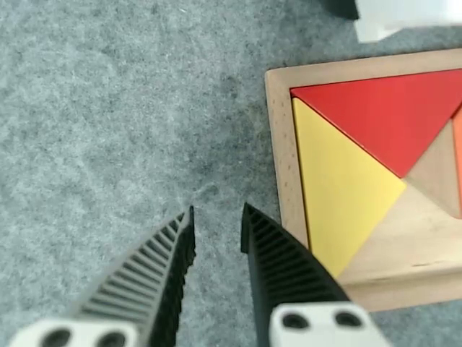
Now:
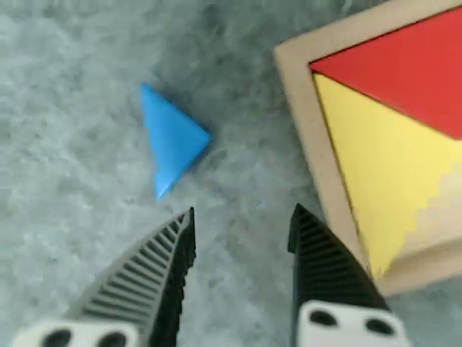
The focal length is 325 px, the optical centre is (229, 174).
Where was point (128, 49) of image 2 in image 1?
[159, 91]
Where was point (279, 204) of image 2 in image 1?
hidden
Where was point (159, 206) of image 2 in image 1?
[147, 225]
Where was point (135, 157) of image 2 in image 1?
[139, 176]
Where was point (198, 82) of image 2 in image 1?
[207, 127]
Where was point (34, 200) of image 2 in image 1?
[36, 196]
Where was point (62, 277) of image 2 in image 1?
[32, 279]
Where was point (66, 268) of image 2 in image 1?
[39, 270]
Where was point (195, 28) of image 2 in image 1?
[214, 88]
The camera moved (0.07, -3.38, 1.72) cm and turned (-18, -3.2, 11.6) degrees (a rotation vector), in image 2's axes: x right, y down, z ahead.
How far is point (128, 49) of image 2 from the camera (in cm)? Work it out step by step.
Match in image 1: (159, 91)
Lens distortion: small
Without the rotation = (159, 91) rotated by (18, 3.2, -11.6) degrees = (141, -12)
Parallax in y = -12 − 49 = -61 px
Pixels from centre = -12 − 174 = -186 px
Depth = (focal length × move down − pixels from centre × move ahead) ÷ parallax = (325 × (-3.38) − (-186) × 1.72) ÷ (-61) = (-1098.5 − (-319.92)) ÷ (-61) = -778.58 ÷ (-61) = 12.8 cm
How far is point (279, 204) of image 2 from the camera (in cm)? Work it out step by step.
Match in image 1: hidden, so can't triangulate
Depth ≈ 14.8 cm
